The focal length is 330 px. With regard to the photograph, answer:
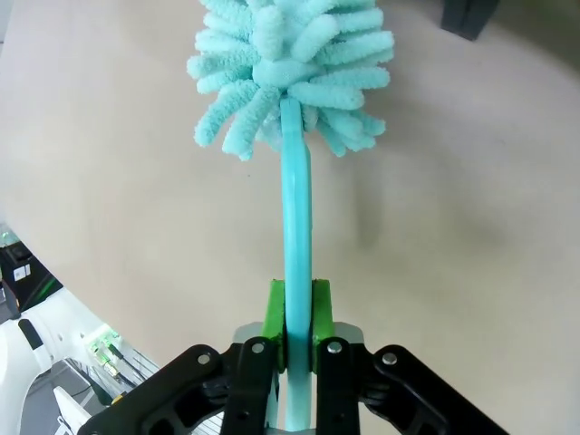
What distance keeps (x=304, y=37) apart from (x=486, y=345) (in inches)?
9.03

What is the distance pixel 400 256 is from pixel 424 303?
0.04 m

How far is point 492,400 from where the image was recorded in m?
0.21

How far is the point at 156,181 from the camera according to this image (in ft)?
0.87

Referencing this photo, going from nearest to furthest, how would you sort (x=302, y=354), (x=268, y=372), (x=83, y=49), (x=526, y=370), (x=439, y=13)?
(x=268, y=372)
(x=302, y=354)
(x=439, y=13)
(x=526, y=370)
(x=83, y=49)

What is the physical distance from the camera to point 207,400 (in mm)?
92

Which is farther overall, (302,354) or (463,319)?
(463,319)

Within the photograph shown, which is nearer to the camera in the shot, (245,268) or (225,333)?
(245,268)

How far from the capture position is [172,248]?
0.28 metres

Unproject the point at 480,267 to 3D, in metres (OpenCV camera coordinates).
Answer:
(0.125, 0.029, 0.188)

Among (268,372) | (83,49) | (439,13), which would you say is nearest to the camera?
(268,372)

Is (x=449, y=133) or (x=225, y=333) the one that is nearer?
(x=449, y=133)

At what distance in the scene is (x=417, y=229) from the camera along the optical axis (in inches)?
7.79

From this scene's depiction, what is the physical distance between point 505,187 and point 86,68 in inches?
14.95

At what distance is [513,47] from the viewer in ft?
0.47

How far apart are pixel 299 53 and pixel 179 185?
0.591ft

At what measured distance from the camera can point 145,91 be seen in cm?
24.4

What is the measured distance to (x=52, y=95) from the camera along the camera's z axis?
295 mm

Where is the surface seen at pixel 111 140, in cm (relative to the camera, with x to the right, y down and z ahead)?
(-16.9, -8.0, 27.2)

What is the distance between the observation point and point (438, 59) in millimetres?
164

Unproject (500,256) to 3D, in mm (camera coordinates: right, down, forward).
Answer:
(136, 21, 181)

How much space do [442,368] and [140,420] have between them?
0.22 m

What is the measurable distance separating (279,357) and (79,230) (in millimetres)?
332
